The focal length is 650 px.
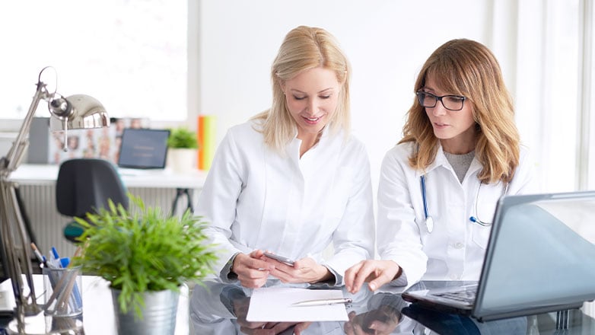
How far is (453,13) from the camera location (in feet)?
13.5

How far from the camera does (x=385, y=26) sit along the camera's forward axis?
4102mm

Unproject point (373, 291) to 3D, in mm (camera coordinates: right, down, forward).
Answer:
(181, 294, 1534)

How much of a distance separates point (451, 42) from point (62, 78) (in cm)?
327

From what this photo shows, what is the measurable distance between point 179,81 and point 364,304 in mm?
3265

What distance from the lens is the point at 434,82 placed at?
6.00 feet

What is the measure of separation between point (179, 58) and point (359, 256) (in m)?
2.94

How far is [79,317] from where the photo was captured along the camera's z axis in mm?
1295

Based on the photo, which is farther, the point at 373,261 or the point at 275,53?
the point at 275,53

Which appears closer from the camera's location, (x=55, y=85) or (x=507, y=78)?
(x=55, y=85)

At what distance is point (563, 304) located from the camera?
132 centimetres

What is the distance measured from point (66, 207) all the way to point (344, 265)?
224 cm

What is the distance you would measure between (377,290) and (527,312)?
37 centimetres

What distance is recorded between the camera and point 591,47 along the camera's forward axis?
366 cm

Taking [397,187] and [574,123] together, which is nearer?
[397,187]

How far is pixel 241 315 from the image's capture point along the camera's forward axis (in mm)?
1320

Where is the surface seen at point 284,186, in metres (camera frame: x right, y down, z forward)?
(-0.04, 0.06, 1.95)

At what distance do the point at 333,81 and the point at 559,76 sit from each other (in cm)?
241

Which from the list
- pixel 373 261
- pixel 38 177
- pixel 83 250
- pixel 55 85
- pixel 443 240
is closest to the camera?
pixel 83 250

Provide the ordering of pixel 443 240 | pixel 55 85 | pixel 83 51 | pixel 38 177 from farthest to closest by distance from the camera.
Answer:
pixel 83 51 > pixel 38 177 > pixel 443 240 > pixel 55 85

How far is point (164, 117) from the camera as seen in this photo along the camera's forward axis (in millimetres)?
4445

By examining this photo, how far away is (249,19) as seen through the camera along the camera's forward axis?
159 inches

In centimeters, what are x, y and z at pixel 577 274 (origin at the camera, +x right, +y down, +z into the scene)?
(55, 21, 129)
